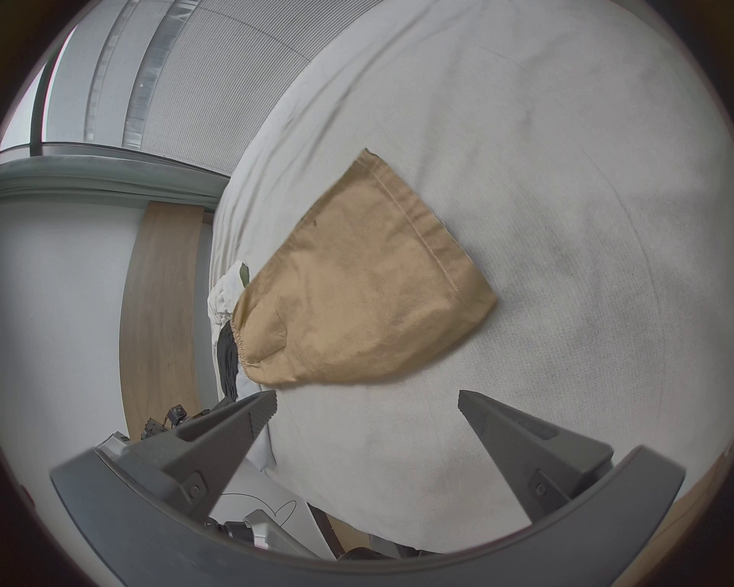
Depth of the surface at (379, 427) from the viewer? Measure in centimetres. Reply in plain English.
The camera is separated from the surface at (379, 427) by 20.4 cm.

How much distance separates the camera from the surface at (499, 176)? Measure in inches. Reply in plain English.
The estimated depth of the surface at (499, 176) from the camera is 5.3 in.

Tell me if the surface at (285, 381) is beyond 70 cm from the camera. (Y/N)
N

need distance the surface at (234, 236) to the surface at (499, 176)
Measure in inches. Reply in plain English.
The surface at (234, 236) and the surface at (499, 176) are 30.1 in apart.

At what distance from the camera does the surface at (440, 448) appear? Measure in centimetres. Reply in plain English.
The surface at (440, 448) appears at a camera distance of 15.7 cm.

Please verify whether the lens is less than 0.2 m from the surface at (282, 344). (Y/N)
N

